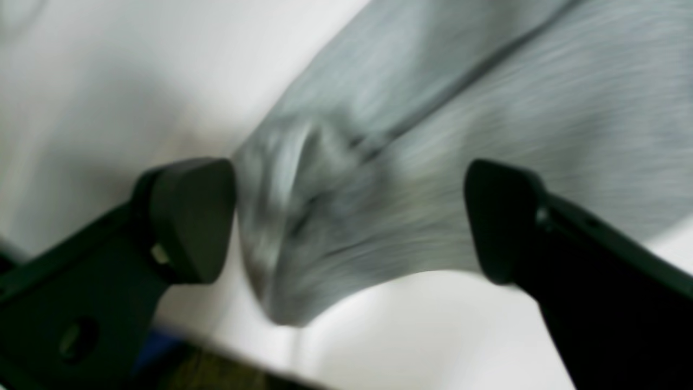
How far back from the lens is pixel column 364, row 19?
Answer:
Approximately 20.0 cm.
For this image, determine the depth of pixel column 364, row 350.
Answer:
21.1 cm, roughly.
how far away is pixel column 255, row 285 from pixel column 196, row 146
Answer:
Approximately 11.0 cm.
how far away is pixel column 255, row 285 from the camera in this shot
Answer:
It's roughly 21.5 cm from the lens.
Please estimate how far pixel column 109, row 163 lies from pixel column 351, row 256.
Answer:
It's about 19.5 cm.
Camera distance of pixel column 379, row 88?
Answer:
Close to 19.5 cm.
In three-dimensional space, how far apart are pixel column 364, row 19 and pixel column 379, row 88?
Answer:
Estimated: 4.9 cm.
